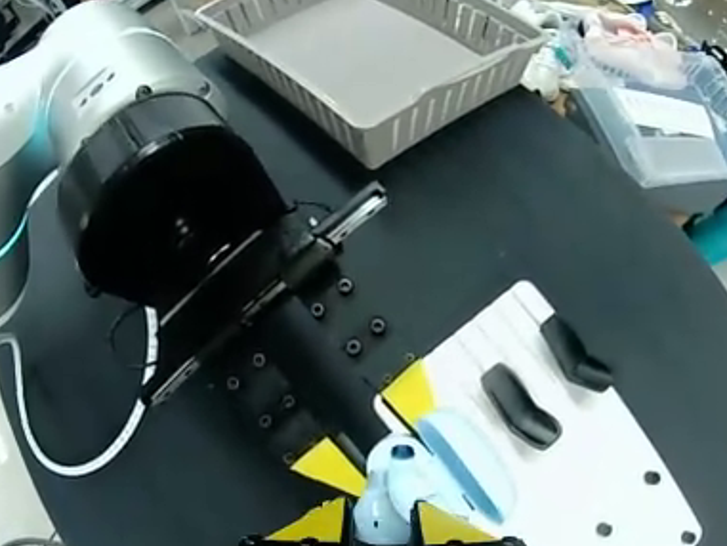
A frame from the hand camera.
<question>At what distance from the camera does point (643, 380) appear?
A: 27.5 cm
B: 8.5 cm
C: 15.3 cm
D: 4.8 cm</question>
<answer>A</answer>
<question>I'd like to know the distance between point (518, 256) and point (422, 285).
A: 8.7 cm
B: 1.1 cm
C: 4.4 cm
D: 2.2 cm</question>
<answer>A</answer>
<question>Would point (518, 256) be more than 20 cm from the camera in this shot?
A: No
B: Yes</question>
<answer>B</answer>
<question>I need to know which of point (487, 167) and point (151, 48) is farther from the camera.
A: point (151, 48)
B: point (487, 167)</question>
<answer>B</answer>
<question>the depth at point (582, 501)?
A: 49.5 cm
B: 23.8 cm</question>
<answer>B</answer>
<question>i need the depth for point (422, 285)
A: 32.2 cm
B: 71.2 cm
C: 47.9 cm
D: 105.8 cm</question>
<answer>A</answer>
